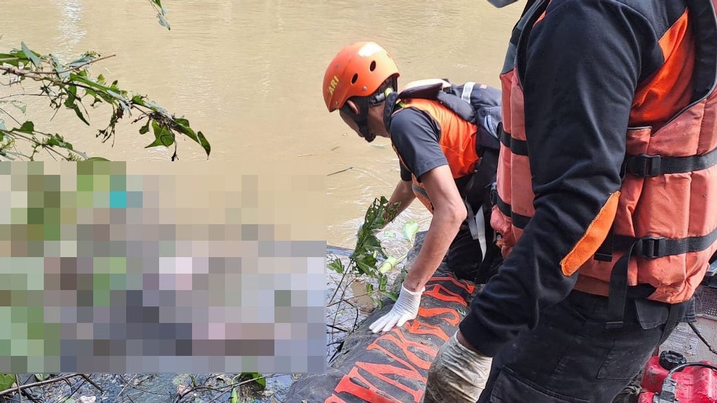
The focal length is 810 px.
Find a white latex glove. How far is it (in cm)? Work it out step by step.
Pixel: (399, 311)
Edges: (373, 332), (425, 288)
Span in the image = sqrt((425 - 373)^2 + (332 - 288)^2) = 68 px
Physical span ≈ 20.6 cm
Depth = focal length * physical span / span in the image = 810 * 20.6 / 68 = 245.4 cm
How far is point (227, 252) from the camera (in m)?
1.745
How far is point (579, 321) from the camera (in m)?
1.673
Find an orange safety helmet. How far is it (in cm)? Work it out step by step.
Pixel: (356, 73)
Edges: (323, 96), (386, 52)
Span in the image = sqrt((386 - 323)^2 + (96 - 52)^2) = 77 px
Physical span ≈ 24.5 cm
Depth = focal length * physical span / span in the image = 810 * 24.5 / 77 = 257.7 cm
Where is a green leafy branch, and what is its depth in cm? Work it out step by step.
Pixel: (368, 252)
Edges: (337, 313), (384, 198)
Span in the image = sqrt((384 - 337)^2 + (313 - 198)^2) = 124 px
Physical span ≈ 38.3 cm
Depth = focal length * physical span / span in the image = 810 * 38.3 / 124 = 250.2 cm
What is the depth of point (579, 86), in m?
1.482
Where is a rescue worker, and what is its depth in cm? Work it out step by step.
Pixel: (428, 160)
Edges: (372, 42), (471, 280)
Span in the image = sqrt((471 - 372)^2 + (280 - 42)^2) = 258 px
Physical span ≈ 81.6 cm
Depth = focal length * physical span / span in the image = 810 * 81.6 / 258 = 256.2 cm
